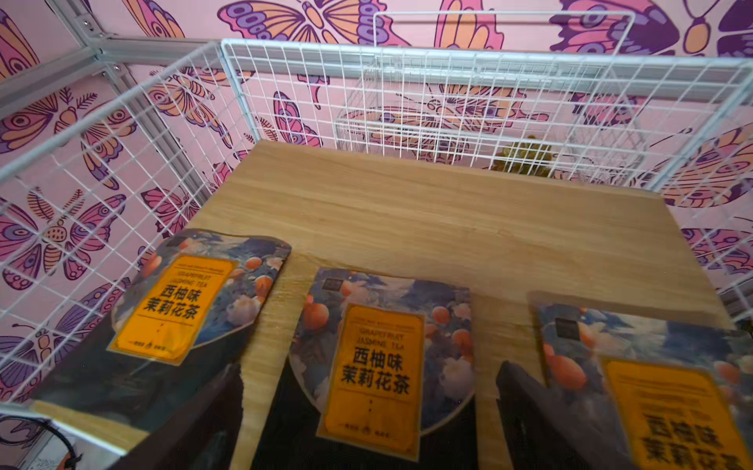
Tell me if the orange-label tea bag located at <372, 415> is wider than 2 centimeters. yes
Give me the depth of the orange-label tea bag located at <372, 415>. 101 millimeters
